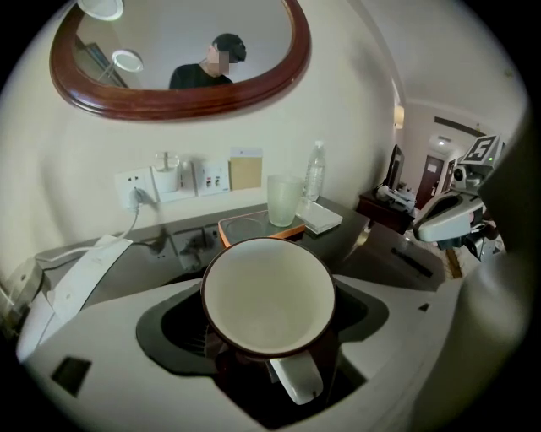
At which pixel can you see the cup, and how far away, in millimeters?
(269, 291), 93 millimeters

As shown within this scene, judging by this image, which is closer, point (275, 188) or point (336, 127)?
point (275, 188)

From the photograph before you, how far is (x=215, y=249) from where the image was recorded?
0.736ft

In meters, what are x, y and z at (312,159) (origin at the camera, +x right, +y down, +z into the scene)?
(0.169, -0.199, 0.433)

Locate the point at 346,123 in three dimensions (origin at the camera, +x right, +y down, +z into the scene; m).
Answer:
(0.414, -0.470, 0.519)

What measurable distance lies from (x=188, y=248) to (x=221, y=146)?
254 mm

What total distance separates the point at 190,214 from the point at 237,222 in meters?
0.152

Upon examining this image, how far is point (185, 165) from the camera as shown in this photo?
26.4 cm

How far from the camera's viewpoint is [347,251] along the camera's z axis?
0.779ft

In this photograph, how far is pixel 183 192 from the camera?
0.287 meters

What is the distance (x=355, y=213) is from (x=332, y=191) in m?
0.303

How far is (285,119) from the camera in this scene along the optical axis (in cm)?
35.2

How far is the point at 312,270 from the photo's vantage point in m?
0.095

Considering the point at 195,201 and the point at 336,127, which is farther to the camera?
the point at 336,127

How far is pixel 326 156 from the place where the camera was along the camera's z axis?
52.9 cm

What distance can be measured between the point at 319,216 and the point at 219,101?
1.253 feet

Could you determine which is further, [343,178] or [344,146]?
[343,178]

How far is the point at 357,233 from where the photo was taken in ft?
0.993
